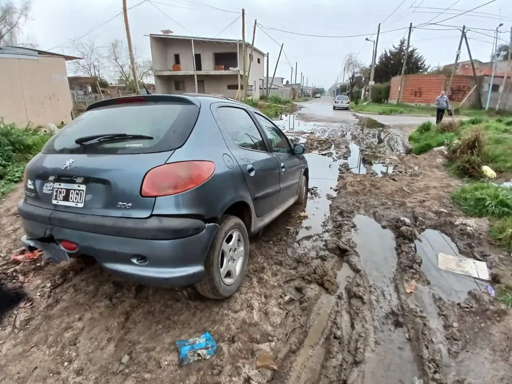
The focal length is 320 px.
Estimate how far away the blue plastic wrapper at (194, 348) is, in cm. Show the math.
Edge pixels: (178, 355), (216, 343)
Physical size ~ 27.5 cm
Size in pixels = sqrt((216 - 178)**2 + (355 - 343)**2) = 40 px
Distance = focal length * physical size / size in pixels = 320 * 27.5 / 40 = 220.0 cm
